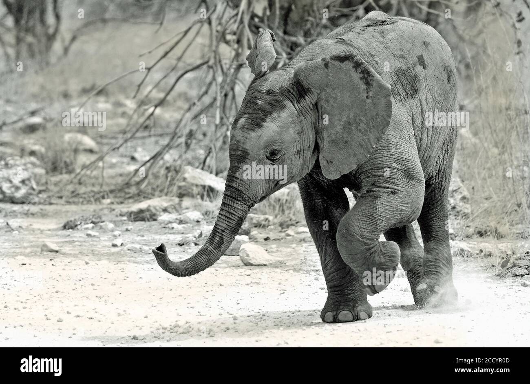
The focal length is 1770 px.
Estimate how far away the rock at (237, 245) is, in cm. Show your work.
Opposite edges: (245, 235), (228, 255)
Actual size ≈ 26.1 cm
Size in pixels = √((245 − 228)² + (255 − 235)²) = 26 px
Depth = focal length × actual size ÷ size in pixels = 1770 × 26.1 ÷ 26 = 1776.8 cm
